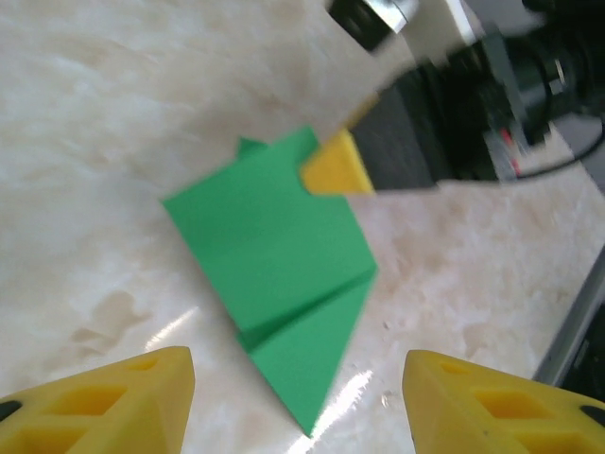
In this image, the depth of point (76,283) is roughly 228 mm.
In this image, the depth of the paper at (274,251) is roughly 213 mm.
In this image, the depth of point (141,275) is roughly 245 mm.
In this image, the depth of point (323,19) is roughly 388 mm.
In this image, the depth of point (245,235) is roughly 208 mm.
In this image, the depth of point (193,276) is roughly 258 mm.
